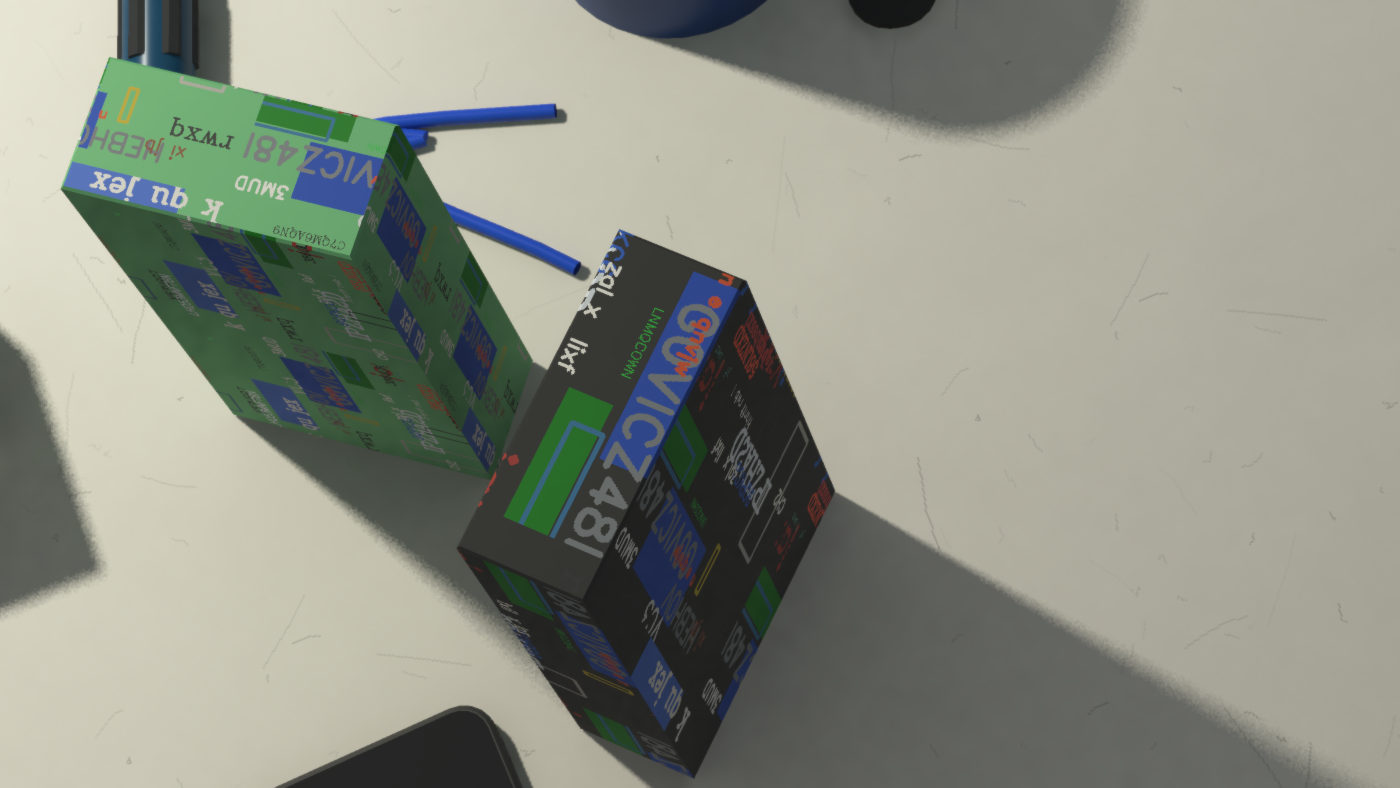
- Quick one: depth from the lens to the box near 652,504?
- 117 centimetres
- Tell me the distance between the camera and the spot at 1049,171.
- 135 centimetres
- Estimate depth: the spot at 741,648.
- 130 centimetres
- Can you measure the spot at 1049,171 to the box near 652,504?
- 23 centimetres
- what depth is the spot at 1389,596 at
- 130 centimetres
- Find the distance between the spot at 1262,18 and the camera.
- 136 centimetres
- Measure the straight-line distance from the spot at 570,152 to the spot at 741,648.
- 17 centimetres
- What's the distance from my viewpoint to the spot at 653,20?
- 138 centimetres
